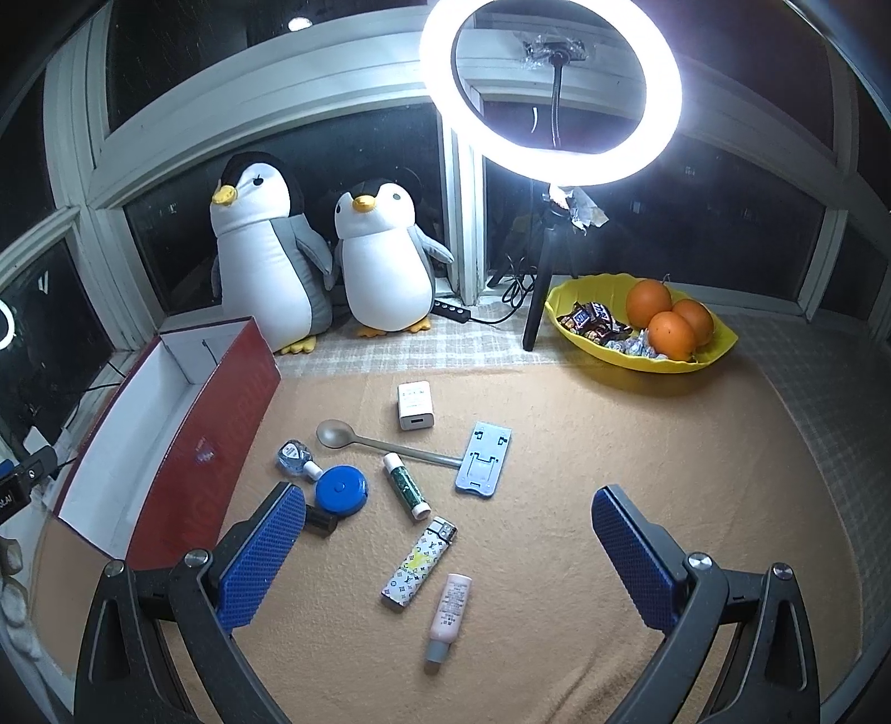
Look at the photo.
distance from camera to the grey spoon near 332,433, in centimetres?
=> 34.8 centimetres.
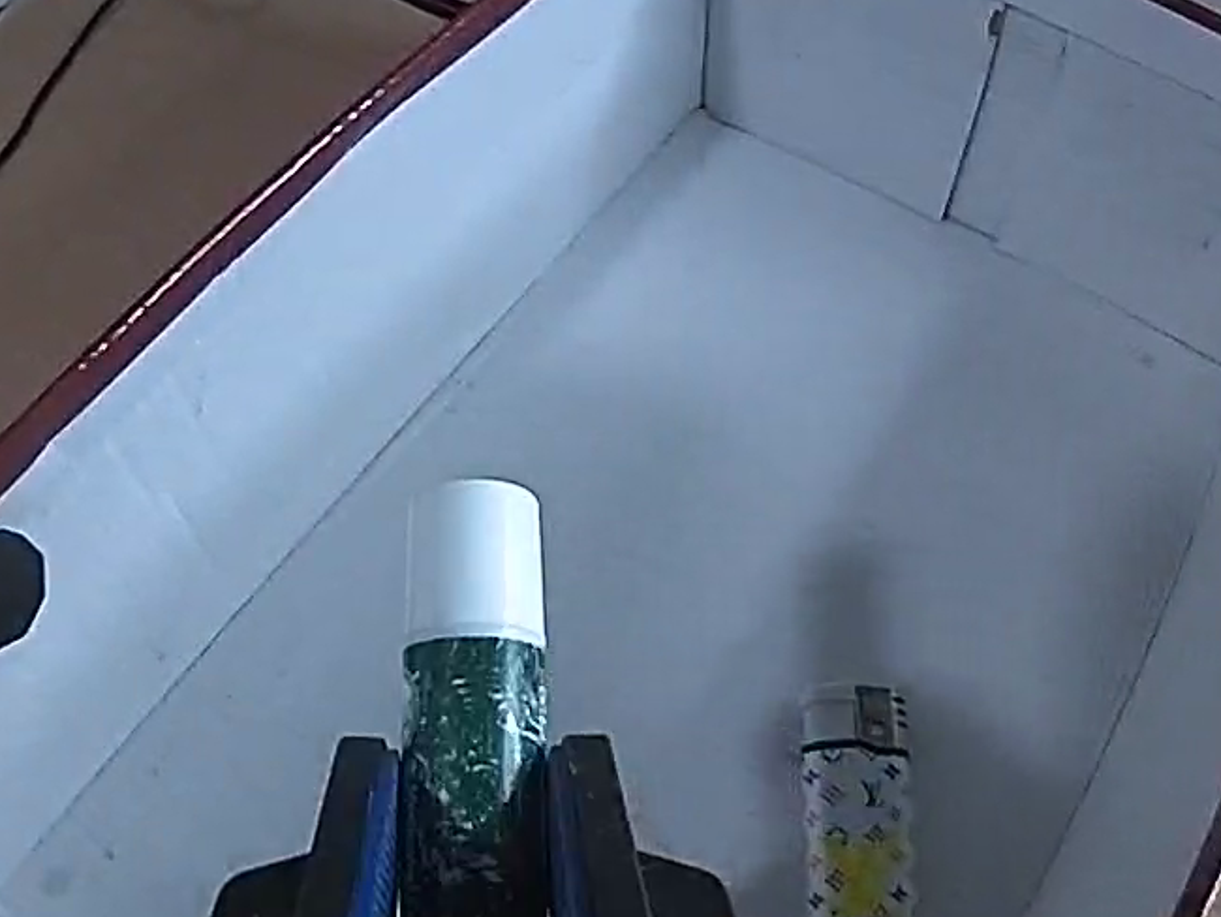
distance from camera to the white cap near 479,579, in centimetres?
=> 12.9 centimetres.
